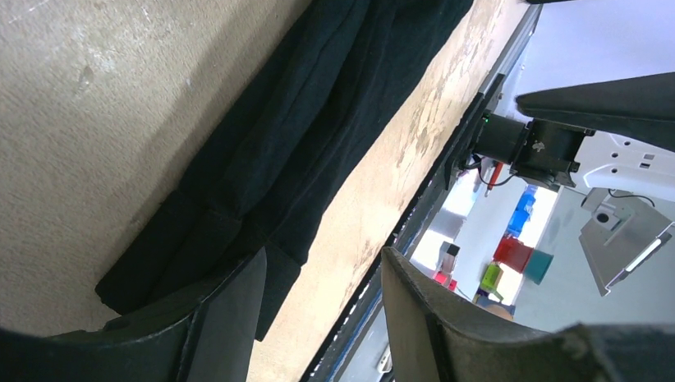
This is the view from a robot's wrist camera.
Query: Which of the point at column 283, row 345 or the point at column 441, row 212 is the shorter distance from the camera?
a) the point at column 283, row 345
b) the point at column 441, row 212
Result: a)
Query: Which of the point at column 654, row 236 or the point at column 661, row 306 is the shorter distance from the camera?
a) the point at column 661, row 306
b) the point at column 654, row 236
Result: b)
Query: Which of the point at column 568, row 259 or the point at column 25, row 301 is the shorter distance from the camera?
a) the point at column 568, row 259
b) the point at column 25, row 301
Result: b)
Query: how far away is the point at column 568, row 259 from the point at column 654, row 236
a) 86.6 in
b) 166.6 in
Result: a)
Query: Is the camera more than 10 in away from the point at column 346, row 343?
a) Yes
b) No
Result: a)
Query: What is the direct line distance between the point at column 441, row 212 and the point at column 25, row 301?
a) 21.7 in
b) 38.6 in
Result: a)
